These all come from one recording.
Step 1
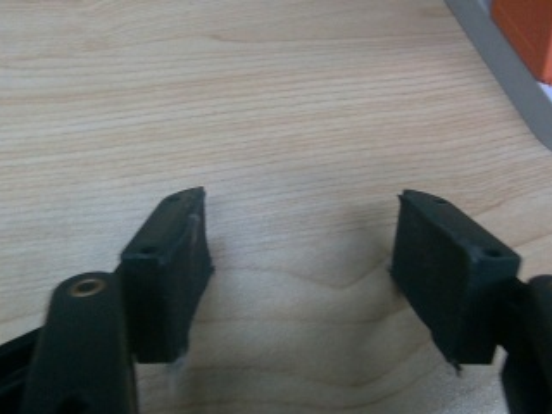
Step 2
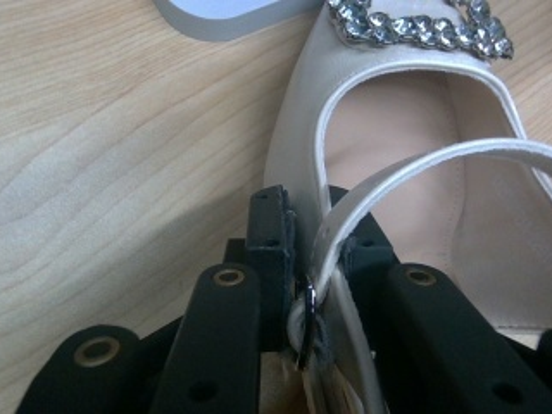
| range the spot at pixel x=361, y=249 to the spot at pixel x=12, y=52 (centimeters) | 13.8 |
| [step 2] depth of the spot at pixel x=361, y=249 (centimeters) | 7.8 |
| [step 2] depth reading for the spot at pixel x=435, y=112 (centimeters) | 14.6 |
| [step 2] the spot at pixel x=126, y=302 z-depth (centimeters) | 11.7 |
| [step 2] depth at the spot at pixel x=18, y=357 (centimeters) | 10.7 |
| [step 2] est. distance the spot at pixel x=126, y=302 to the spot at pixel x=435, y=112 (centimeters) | 13.1 |
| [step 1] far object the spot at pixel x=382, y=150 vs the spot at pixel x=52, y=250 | spot at pixel x=382, y=150 |
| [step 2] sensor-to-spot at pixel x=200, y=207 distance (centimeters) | 13.0 |
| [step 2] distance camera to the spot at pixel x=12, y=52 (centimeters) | 13.0 |
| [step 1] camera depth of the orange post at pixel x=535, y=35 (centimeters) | 12.4 |
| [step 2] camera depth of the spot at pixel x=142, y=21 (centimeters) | 14.4 |
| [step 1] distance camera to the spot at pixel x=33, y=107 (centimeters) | 13.1 |
